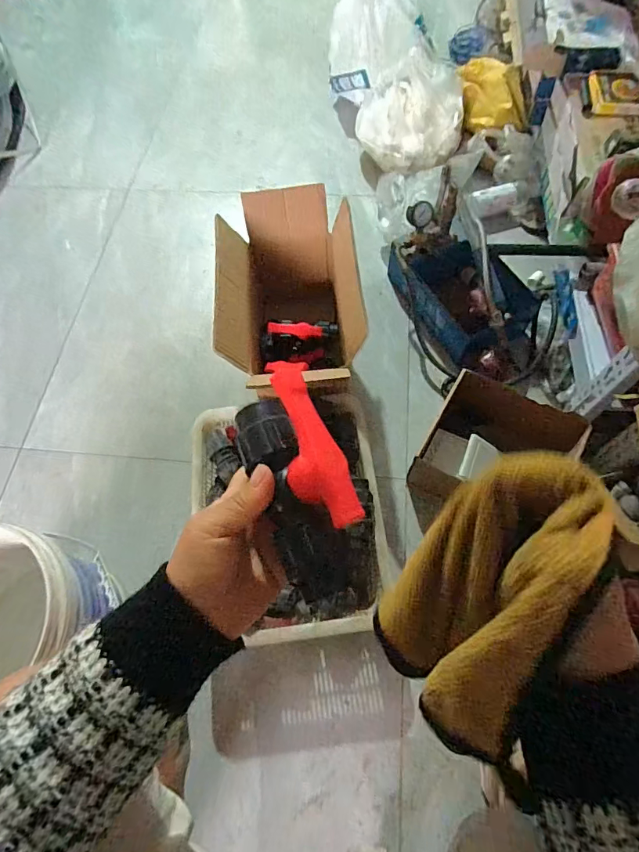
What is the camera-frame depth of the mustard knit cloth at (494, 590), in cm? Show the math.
Edge pixels: (577, 460), (435, 733)
True size parallel to the image plane ~ 17.0 cm
Size in the image = sqrt((577 - 435)**2 + (733 - 460)**2) = 308 px
Focal length ~ 440 px
Distance from the camera = focal length * true size / size in the image = 440 * 17.0 / 308 = 24.3 cm
